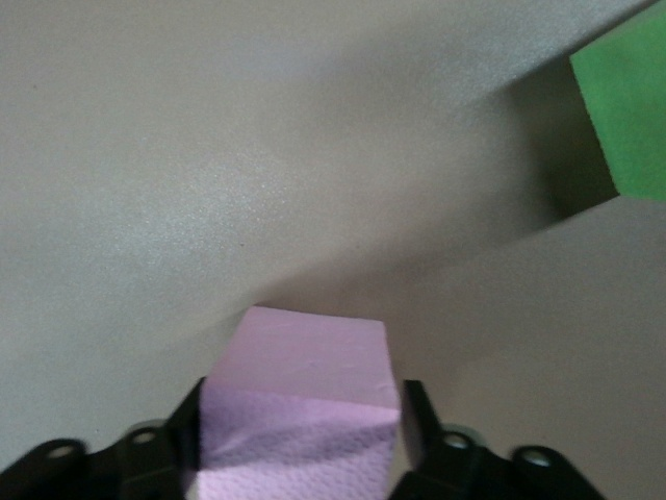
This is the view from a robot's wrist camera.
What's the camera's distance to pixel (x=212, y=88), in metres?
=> Somewhere near 0.159 metres.
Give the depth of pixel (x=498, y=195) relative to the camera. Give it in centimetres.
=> Approximately 16.3 centimetres.
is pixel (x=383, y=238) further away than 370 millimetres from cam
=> No
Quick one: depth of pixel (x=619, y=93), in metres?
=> The camera is 0.133 metres from pixel (x=619, y=93).
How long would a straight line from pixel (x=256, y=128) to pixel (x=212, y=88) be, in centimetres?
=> About 2.3 centimetres.
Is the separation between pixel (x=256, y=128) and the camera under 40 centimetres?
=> Yes
